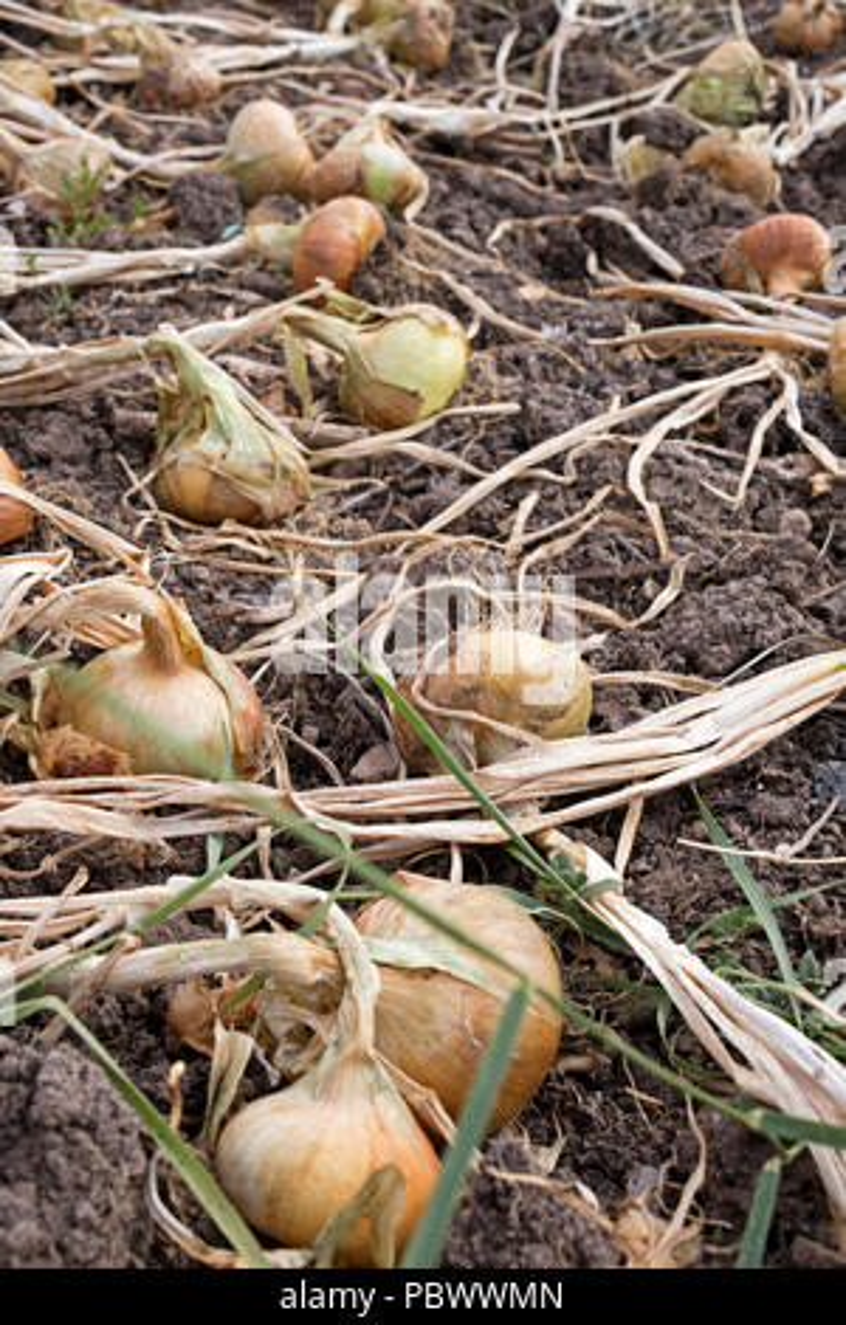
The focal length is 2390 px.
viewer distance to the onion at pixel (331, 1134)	76.3 cm
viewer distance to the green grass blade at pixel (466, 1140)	68.9 cm
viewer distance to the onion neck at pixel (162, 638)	93.5 cm
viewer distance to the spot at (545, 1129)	84.8 cm
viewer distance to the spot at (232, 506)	114.8 cm
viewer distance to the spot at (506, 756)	96.1 cm
